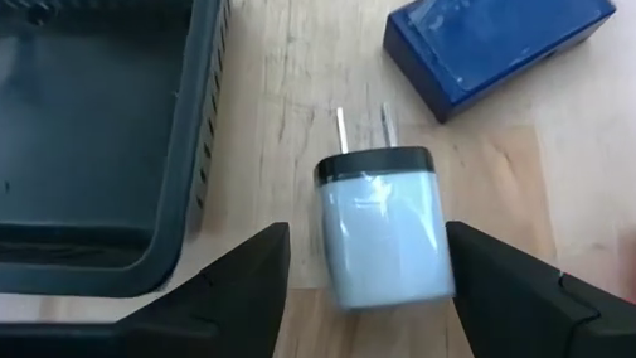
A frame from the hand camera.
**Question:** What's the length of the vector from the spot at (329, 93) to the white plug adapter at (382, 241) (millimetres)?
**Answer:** about 57 millimetres

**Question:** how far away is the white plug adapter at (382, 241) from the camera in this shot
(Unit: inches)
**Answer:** about 3.5 inches

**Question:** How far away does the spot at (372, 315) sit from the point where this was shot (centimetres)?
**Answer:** about 11.0 centimetres

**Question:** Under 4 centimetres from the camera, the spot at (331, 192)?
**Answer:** no

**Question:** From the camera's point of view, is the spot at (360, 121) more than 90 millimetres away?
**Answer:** yes

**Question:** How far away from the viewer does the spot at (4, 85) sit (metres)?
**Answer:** about 0.130 metres

